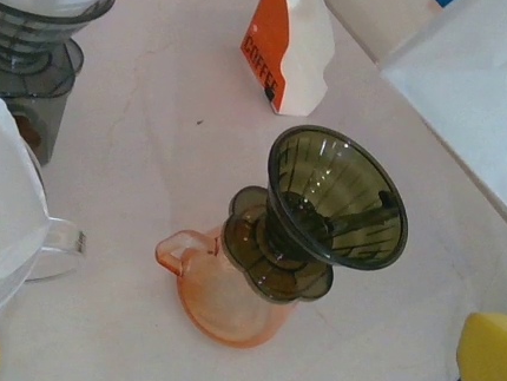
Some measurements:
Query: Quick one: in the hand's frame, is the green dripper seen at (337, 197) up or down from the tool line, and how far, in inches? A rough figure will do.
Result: down 4
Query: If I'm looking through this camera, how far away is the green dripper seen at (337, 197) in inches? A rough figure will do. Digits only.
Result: 14
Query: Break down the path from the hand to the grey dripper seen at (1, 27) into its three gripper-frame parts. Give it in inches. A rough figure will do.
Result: left 5, then up 1, then forward 8
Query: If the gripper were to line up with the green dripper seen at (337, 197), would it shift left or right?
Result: right
